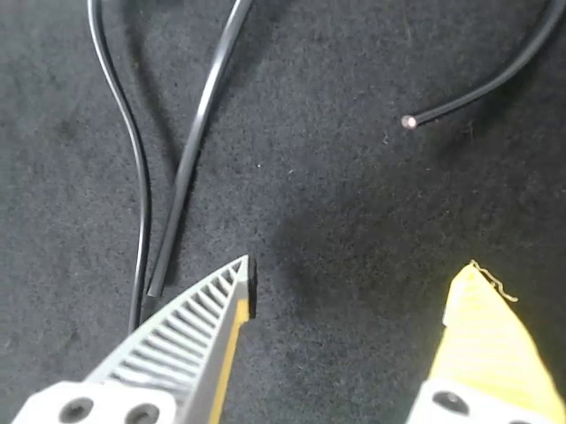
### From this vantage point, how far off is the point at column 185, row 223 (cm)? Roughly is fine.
15 centimeters.

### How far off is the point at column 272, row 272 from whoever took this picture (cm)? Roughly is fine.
15 centimeters.

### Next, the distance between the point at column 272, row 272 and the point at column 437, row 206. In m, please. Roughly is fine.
0.06 meters.

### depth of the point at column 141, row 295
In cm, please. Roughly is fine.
16 centimeters.

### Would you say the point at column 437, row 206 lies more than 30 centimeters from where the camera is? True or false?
False.

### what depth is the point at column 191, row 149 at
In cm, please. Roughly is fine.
15 centimeters.

